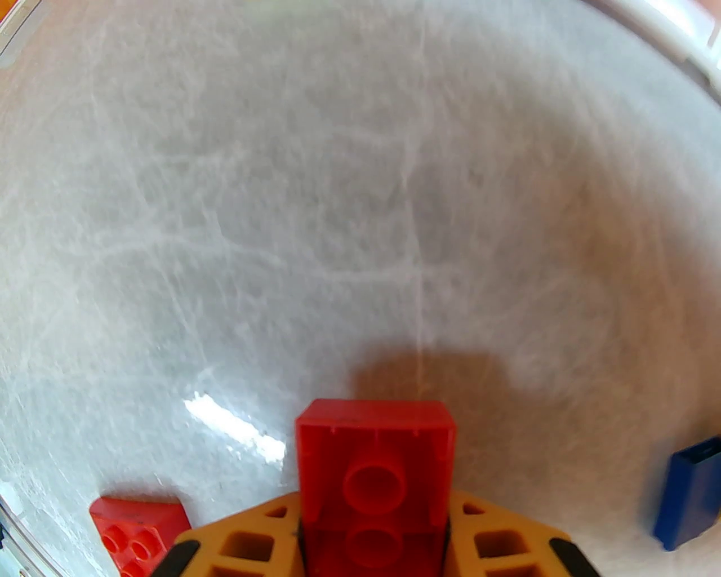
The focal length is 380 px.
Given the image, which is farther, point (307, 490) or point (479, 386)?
point (479, 386)

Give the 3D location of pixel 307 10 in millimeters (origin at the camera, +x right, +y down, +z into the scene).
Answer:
(-22, -114, 107)

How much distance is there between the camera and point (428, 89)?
0.338ft

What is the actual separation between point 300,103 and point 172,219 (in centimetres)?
5.5

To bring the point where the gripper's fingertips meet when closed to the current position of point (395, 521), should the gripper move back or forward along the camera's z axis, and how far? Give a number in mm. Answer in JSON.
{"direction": "back", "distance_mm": 19}

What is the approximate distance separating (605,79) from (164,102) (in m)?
0.168

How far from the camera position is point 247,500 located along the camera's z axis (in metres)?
0.105

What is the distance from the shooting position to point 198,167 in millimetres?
108

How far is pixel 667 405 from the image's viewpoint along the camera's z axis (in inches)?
3.75

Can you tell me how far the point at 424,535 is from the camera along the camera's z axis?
72mm

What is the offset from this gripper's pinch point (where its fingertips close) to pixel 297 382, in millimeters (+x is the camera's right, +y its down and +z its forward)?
(-21, -28, 15)

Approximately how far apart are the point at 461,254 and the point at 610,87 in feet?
0.314

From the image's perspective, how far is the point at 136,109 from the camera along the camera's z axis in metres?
0.111

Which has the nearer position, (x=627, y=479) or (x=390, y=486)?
(x=390, y=486)

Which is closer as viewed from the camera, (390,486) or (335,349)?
(390,486)

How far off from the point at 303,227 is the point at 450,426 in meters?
0.067

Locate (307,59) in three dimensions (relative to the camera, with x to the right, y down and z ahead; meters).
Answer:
(-0.019, -0.085, 0.106)

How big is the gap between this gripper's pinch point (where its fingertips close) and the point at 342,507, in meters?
0.020

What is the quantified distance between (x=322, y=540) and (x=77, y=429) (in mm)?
113

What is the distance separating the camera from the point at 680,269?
3.76 inches

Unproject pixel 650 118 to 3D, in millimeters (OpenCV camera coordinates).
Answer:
(111, -74, 96)

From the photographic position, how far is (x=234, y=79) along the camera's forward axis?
10.8 centimetres

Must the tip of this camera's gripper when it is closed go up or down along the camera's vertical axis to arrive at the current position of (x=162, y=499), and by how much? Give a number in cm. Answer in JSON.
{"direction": "down", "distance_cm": 1.9}

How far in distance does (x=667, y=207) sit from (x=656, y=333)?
0.046m

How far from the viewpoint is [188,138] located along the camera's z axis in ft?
0.357
